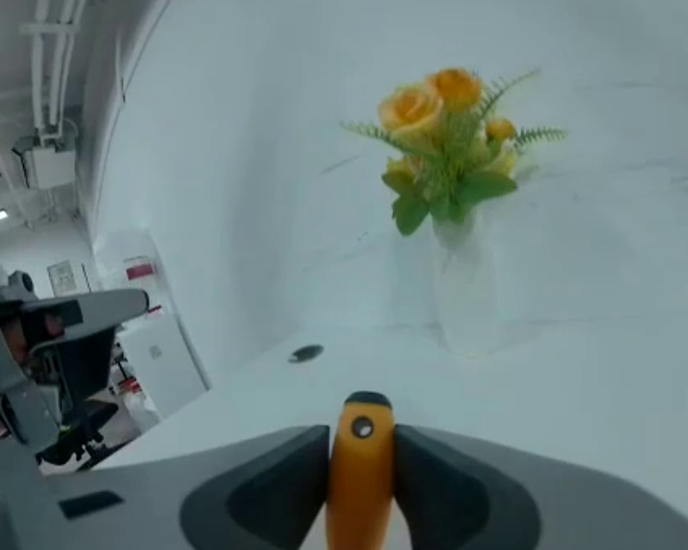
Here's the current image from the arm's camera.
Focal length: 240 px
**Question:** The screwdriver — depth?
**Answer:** About 0.072 meters.

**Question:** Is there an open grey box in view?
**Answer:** No

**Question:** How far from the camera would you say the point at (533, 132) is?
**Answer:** It's roughly 0.205 meters from the lens.

